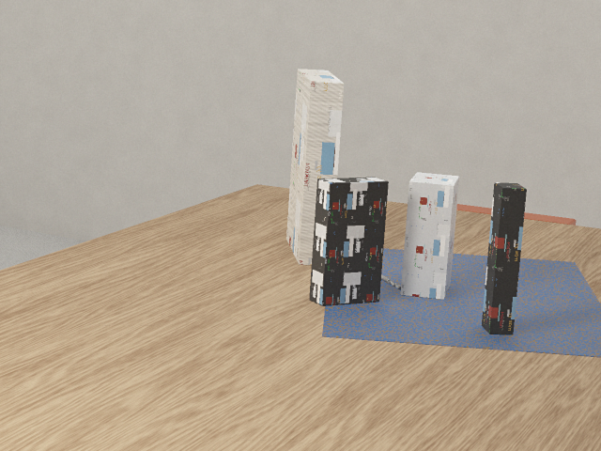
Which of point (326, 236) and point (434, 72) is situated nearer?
point (326, 236)

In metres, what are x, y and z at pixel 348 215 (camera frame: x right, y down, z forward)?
(0.068, -0.014, 2.230)

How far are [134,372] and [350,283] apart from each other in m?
0.484

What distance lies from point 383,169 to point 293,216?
337.1 centimetres

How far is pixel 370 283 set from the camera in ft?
7.451

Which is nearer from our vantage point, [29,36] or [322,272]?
[322,272]

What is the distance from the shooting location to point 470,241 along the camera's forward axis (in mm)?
2791

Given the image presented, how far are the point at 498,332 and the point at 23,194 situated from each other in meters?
4.858

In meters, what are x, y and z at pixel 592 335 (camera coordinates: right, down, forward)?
(0.401, 0.152, 2.173)

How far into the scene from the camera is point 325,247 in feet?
7.292

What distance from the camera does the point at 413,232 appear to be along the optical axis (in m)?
2.317

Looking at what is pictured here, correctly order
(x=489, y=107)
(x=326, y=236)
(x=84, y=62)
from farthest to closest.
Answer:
(x=84, y=62) > (x=489, y=107) > (x=326, y=236)

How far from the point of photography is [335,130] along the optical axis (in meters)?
2.461

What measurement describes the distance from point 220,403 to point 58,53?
16.365 feet

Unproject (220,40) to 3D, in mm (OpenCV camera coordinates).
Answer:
(-315, -725, 6207)

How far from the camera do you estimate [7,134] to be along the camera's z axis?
676.4 cm

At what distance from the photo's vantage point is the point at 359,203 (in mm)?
2234

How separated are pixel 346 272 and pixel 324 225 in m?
0.079

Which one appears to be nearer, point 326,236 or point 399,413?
point 399,413

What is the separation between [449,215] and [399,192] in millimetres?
3633

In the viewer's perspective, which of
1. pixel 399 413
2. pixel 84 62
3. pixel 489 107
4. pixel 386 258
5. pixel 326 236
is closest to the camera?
pixel 399 413

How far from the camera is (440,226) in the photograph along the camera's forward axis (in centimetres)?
230.8

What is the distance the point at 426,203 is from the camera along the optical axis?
2.306 metres
